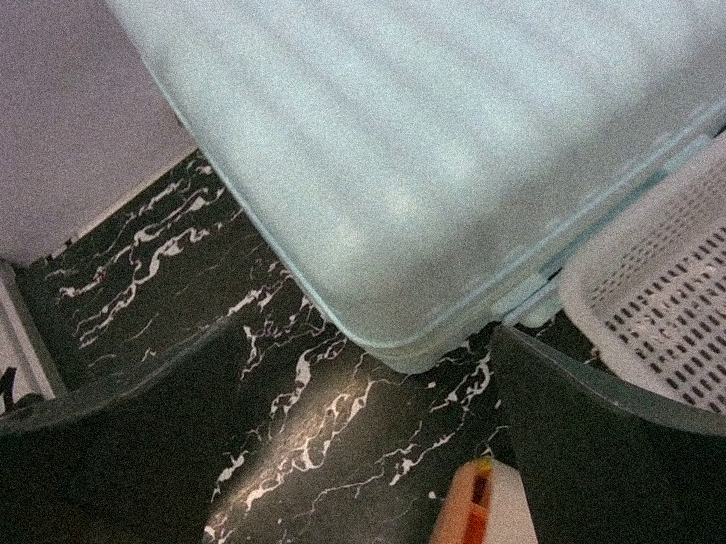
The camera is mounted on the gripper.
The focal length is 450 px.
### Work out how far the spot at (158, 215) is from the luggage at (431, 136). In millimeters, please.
429 mm

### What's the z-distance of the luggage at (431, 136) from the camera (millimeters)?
203 mm

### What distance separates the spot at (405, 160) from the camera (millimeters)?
202 mm

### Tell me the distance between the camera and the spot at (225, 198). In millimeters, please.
520 mm

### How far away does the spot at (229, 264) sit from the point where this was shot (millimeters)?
485 mm

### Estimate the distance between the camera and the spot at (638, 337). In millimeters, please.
388 mm

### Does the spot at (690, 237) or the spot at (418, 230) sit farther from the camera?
the spot at (690, 237)

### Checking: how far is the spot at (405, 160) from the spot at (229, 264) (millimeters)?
332 mm

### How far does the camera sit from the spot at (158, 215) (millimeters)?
528 mm

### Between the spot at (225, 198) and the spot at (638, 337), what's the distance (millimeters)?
450 mm

